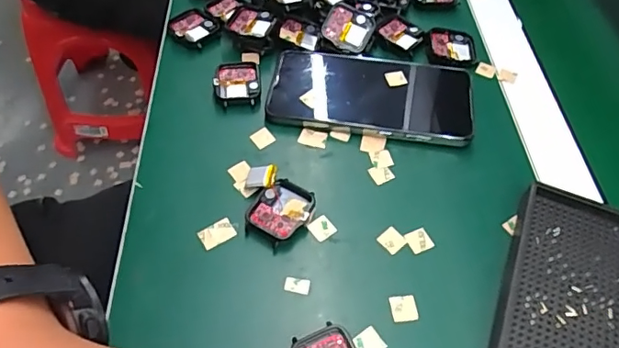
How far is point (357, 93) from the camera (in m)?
0.421
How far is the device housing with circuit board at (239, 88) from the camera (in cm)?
44.0
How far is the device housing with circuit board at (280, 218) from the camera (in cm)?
36.1
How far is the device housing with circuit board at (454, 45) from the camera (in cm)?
46.8
